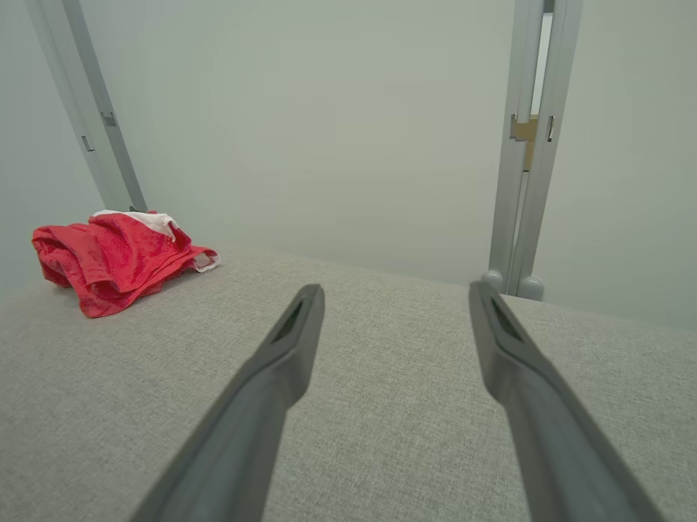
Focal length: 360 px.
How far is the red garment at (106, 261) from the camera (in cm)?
38.4
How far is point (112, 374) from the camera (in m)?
0.27
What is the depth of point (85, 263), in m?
0.33
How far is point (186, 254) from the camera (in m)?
0.40
